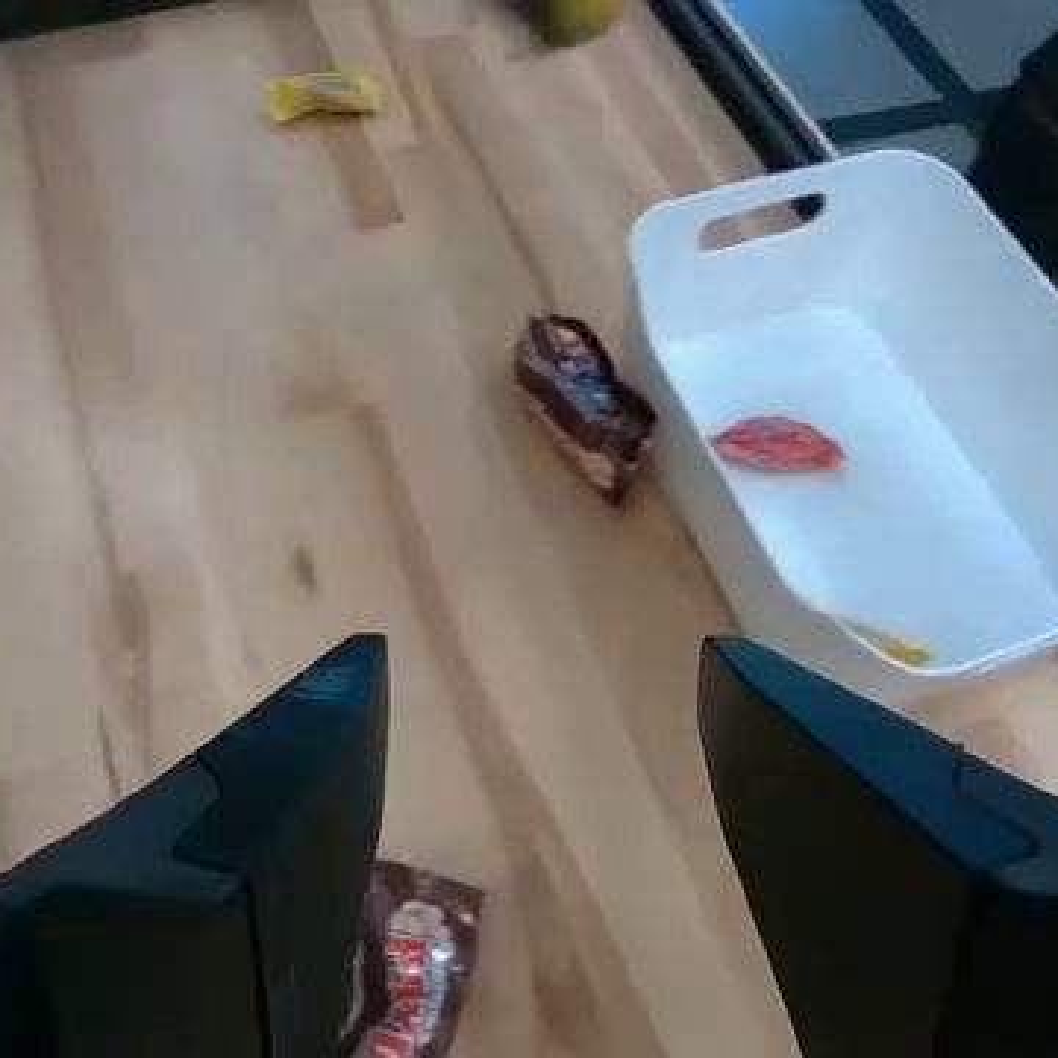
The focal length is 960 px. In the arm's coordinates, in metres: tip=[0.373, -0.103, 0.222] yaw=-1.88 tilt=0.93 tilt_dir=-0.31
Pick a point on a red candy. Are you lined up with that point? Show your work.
Red candy: pixel (777, 445)
Going straight down, the gripper lands at: (515, 974)
Offset right in the picture ≈ 0.105 m
Offset up in the picture ≈ 0.189 m
Picture right, in the arm's axes = (cos(yaw), sin(yaw)) = (cos(-1.88), sin(-1.88)) = (-0.304, -0.953)
Picture up, in the arm's axes = (-sin(yaw), cos(yaw)) = (0.953, -0.304)
Move = offset right × picture right + offset up × picture up = 0.105 × (-0.304, -0.953) + 0.189 × (0.953, -0.304) = (0.148, -0.158) m
New position = tip + move = (0.373, -0.103) + (0.148, -0.158) = (0.521, -0.261) m
Distance to move = √(0.148² + (-0.158)²) = 0.216 m
Lined up (within 0.02 m)? 0.216 ≥ 0.02, so no
